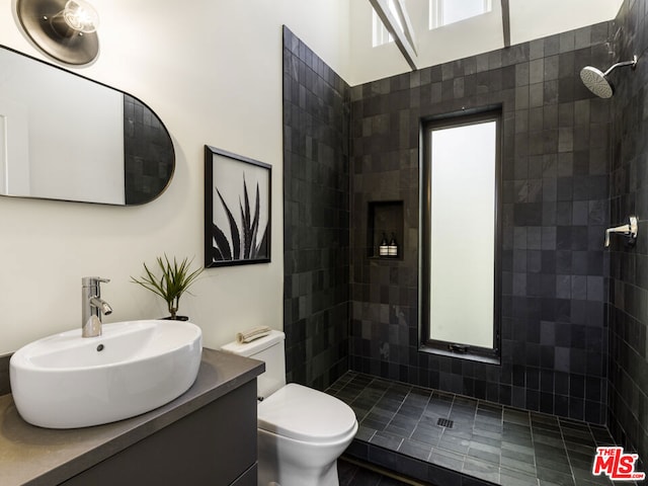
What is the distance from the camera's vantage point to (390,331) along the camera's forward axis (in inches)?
106

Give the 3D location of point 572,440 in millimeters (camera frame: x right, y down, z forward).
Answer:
(1465, 1167, 1931)

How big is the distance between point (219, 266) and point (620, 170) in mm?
2299

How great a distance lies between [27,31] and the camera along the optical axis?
3.31 feet

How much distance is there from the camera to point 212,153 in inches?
62.9

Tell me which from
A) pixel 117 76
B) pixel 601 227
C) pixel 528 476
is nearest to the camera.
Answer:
pixel 117 76

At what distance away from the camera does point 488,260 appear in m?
2.48

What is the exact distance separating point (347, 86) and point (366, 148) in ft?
1.89

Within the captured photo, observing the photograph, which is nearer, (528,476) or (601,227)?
(528,476)

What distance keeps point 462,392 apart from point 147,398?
7.59 feet

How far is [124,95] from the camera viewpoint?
1242 mm

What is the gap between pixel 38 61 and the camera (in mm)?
1030

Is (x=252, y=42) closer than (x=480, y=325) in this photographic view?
Yes

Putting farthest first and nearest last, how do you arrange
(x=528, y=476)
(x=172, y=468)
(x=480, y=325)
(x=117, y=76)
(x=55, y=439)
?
(x=480, y=325) → (x=528, y=476) → (x=117, y=76) → (x=172, y=468) → (x=55, y=439)

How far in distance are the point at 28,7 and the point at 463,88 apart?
2.44 meters

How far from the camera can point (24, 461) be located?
650mm

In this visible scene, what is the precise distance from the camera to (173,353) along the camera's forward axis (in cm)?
86

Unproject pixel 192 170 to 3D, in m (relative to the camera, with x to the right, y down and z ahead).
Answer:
(-0.61, -0.34, 1.53)

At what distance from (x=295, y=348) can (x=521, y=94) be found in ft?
7.63

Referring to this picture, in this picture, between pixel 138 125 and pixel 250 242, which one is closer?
pixel 138 125

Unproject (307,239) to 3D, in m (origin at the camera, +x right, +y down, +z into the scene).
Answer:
(-0.12, -0.03, 2.35)

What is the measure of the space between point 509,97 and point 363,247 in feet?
4.97

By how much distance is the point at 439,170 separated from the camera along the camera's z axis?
2.65 meters
